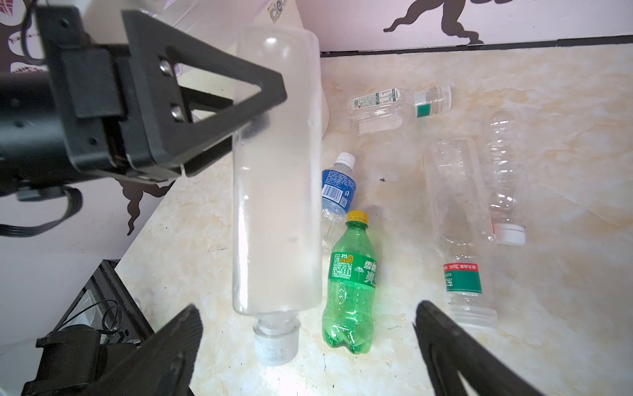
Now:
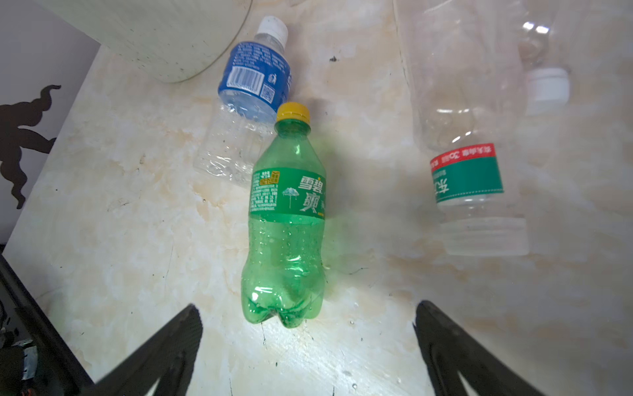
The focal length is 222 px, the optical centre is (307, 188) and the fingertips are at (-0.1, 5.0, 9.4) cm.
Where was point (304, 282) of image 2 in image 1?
[356, 329]
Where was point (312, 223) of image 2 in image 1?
[367, 289]
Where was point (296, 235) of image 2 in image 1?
[354, 296]
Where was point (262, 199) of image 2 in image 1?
[342, 270]
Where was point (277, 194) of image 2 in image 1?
[351, 270]
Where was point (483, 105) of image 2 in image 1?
[472, 238]
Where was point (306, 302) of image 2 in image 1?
[359, 342]
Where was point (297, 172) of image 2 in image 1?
[363, 257]
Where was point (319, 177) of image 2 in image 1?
[374, 261]
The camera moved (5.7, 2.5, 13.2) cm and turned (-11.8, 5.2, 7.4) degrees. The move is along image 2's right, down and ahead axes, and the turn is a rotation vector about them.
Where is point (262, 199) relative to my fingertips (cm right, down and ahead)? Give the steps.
In image 1: (342, 270)
Lens distortion: small
With the camera's turn undone = (342, 270) rotated by (11.8, -5.2, -7.4) degrees = (327, 217)
Disparity in x = 327 - 262 = 65 px
Pixels from centre = 327 - 307 = 20 px
Depth = (focal length * move right - pixels from centre * move ahead) / disparity = (222 * 5.7 - 20 * 13.2) / 65 = (1265.4 - 264) / 65 = 1001.4 / 65 = 15.4 cm
Right of the camera = (x - centre x) * depth / focal length = (262 - 307) * 15.4 / 222 = -3.1 cm
Down from the camera = (y - centre y) * depth / focal length = (199 - 188) * 15.4 / 222 = 0.8 cm
From the fingertips = (right, down, depth) - fingertips = (-3.1, 0.8, 15.4) - (-0.1, 5.0, 9.4) = (-3.0, -4.2, 6.0) cm
Would closing now pinch that exact spot? no
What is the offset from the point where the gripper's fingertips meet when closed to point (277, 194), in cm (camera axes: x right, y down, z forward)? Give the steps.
In image 1: (351, 270)
Lens distortion: small
With the camera's turn undone = (351, 270) rotated by (11.8, -5.2, -7.4) degrees = (335, 216)
Disparity in x = 335 - 277 = 58 px
Pixels from centre = 335 - 307 = 28 px
Depth = (focal length * move right - pixels from centre * move ahead) / disparity = (222 * 5.7 - 28 * 13.2) / 58 = (1265.4 - 369.6) / 58 = 895.8 / 58 = 15.4 cm
Right of the camera = (x - centre x) * depth / focal length = (277 - 307) * 15.4 / 222 = -2.1 cm
Down from the camera = (y - centre y) * depth / focal length = (194 - 188) * 15.4 / 222 = 0.4 cm
From the fingertips = (right, down, depth) - fingertips = (-2.1, 0.4, 15.4) - (-0.1, 5.0, 9.4) = (-2.0, -4.6, 6.0) cm
Would closing now pinch that exact spot? no
